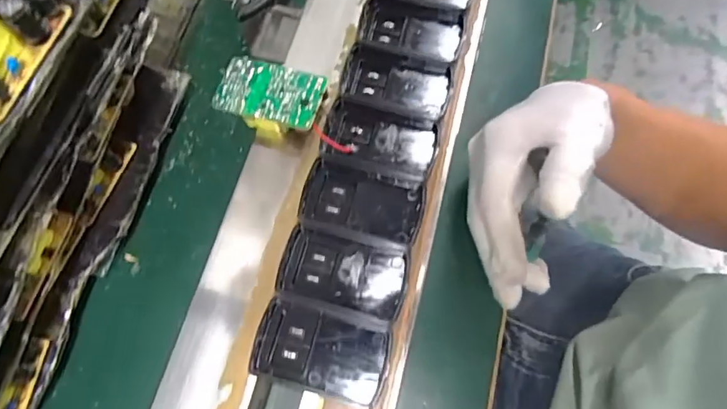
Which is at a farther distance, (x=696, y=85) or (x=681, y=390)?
(x=696, y=85)

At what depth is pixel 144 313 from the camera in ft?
0.995

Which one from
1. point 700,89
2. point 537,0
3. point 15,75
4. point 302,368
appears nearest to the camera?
point 15,75

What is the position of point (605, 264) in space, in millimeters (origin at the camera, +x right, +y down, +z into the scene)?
(259, 64, 495)

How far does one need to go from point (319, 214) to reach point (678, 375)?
0.785 feet

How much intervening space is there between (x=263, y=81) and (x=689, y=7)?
153.6cm

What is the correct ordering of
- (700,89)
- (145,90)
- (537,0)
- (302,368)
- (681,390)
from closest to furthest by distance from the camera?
(302,368), (681,390), (145,90), (537,0), (700,89)

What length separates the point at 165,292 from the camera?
1.019 feet

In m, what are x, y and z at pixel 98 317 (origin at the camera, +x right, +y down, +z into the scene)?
(-0.169, 0.072, 0.294)

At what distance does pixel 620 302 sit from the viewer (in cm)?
41.3

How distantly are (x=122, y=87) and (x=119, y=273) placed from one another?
124 mm

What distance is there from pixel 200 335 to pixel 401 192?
0.451 ft

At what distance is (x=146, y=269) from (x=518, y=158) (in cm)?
25.2

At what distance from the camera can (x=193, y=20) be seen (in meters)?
0.377

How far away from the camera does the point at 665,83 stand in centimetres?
124.4

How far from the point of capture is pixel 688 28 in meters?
1.317

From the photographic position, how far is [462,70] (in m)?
0.312

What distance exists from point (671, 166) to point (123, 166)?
0.389 metres

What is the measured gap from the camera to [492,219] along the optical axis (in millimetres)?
257

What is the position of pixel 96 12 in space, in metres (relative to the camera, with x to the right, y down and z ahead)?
(-0.144, -0.104, 0.248)

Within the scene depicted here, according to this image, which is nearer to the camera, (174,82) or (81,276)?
(81,276)

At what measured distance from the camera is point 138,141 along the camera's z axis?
32.3 centimetres

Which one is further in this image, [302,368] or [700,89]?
[700,89]
